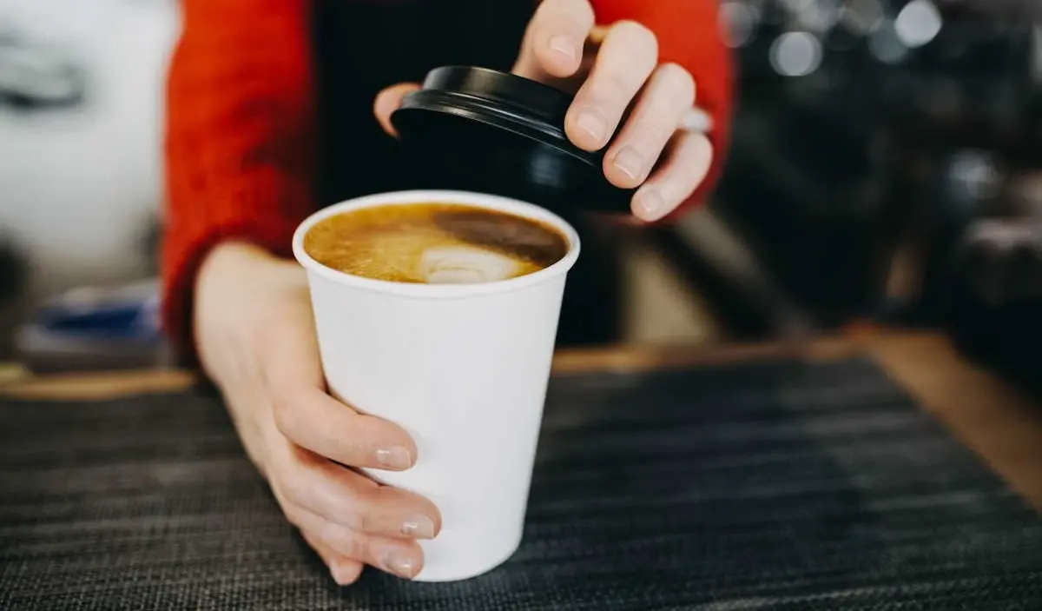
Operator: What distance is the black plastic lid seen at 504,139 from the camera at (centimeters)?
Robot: 38.2 cm
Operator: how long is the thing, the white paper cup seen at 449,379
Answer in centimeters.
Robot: 11.9 cm
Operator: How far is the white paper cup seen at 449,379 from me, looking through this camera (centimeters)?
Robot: 36.4 cm
